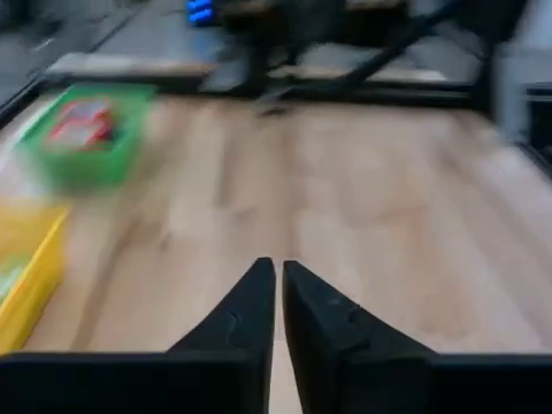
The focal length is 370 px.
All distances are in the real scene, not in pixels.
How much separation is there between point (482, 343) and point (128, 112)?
468mm

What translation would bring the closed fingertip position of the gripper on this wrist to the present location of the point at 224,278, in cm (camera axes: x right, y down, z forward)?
(-4.8, 4.5, 22.7)

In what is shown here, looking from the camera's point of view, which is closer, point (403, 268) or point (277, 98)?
point (403, 268)

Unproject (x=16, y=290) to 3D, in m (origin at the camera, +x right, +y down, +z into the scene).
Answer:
(-0.177, 0.057, 0.237)

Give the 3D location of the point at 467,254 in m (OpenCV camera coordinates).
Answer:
(0.191, 0.048, 0.389)

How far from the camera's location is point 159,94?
647mm

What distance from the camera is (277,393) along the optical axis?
0.256 meters

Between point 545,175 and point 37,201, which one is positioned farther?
point 545,175

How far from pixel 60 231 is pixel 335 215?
277mm

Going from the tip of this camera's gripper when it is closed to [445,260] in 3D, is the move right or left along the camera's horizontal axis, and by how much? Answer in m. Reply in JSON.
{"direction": "right", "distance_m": 0.165}

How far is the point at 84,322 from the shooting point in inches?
11.26

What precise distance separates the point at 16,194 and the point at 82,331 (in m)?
0.231

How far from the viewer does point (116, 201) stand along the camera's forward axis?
1.365ft

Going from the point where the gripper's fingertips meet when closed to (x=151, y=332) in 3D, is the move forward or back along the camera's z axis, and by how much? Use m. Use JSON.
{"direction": "forward", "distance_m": 0.175}

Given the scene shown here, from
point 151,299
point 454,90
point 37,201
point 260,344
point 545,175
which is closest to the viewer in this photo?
point 260,344

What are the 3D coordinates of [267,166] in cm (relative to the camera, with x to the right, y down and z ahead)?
(-1.3, -5.4, 49.8)

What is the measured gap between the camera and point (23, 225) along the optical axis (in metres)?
0.292

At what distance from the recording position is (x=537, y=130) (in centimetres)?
67.9

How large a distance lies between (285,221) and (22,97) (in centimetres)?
49.5

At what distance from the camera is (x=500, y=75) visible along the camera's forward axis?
24.06 inches

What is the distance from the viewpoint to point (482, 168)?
531 mm

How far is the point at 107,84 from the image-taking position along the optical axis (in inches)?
24.85

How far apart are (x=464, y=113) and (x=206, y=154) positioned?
0.461 metres

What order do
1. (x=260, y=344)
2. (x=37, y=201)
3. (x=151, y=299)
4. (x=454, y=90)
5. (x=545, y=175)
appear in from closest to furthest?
(x=260, y=344)
(x=151, y=299)
(x=37, y=201)
(x=545, y=175)
(x=454, y=90)

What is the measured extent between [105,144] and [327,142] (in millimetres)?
310

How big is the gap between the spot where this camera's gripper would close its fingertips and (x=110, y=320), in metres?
0.237
